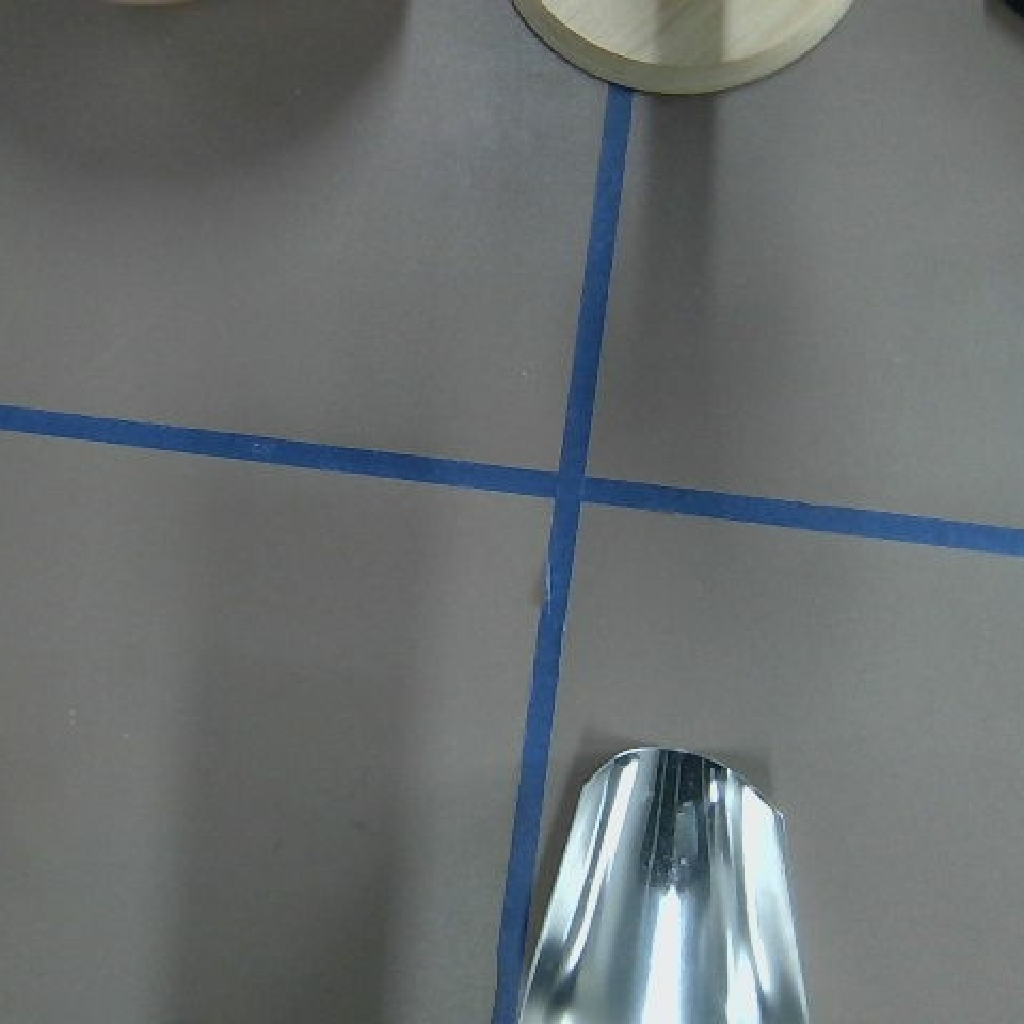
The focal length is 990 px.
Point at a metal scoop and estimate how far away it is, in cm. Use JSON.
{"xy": [666, 929], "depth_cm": 34.5}
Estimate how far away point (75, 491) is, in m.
0.39
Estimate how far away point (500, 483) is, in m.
0.38
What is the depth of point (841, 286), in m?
0.38
